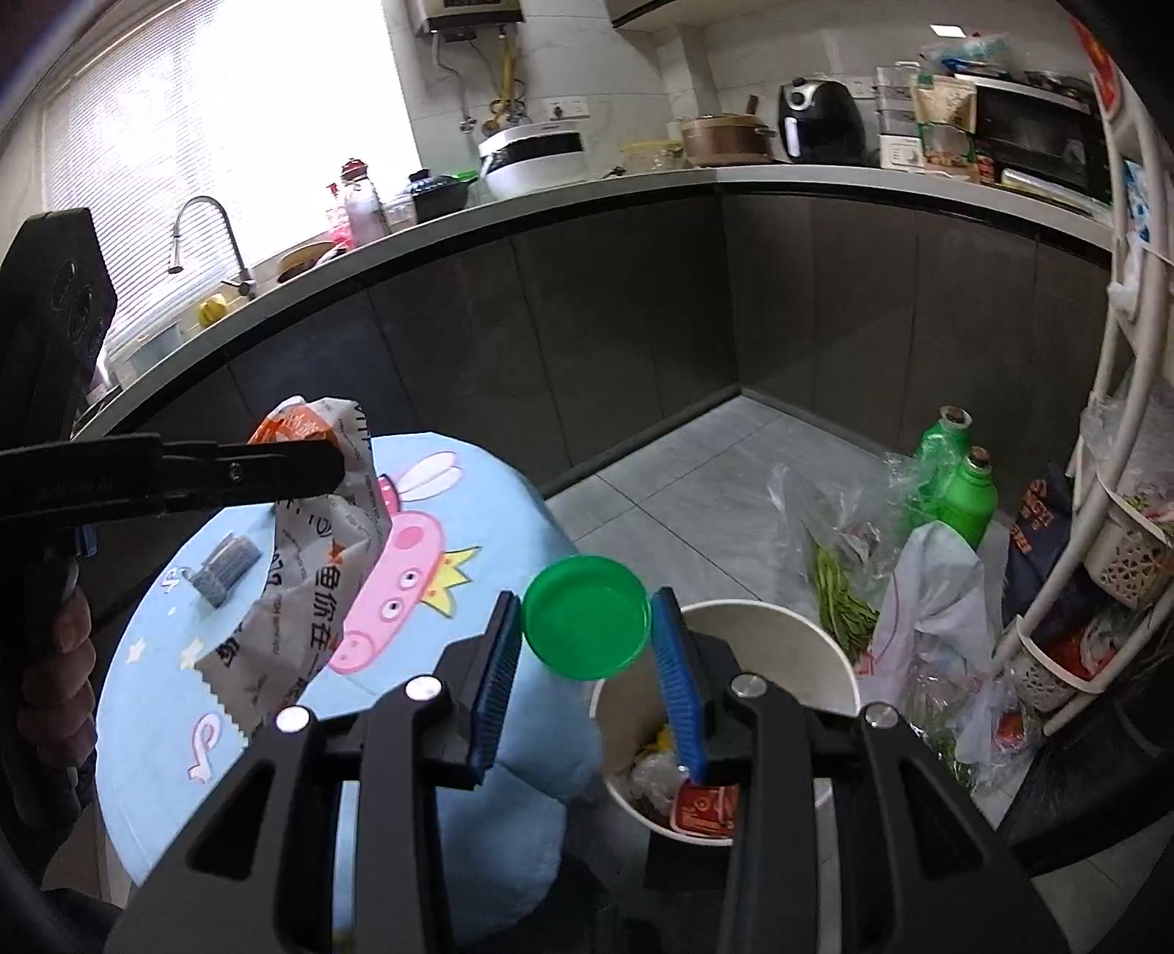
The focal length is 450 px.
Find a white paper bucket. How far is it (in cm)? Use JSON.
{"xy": [776, 643], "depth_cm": 34.4}
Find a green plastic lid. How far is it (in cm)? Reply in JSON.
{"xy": [585, 610], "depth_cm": 12.7}
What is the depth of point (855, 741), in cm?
6.2
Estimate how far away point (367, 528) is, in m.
0.127
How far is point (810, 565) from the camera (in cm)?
84.7
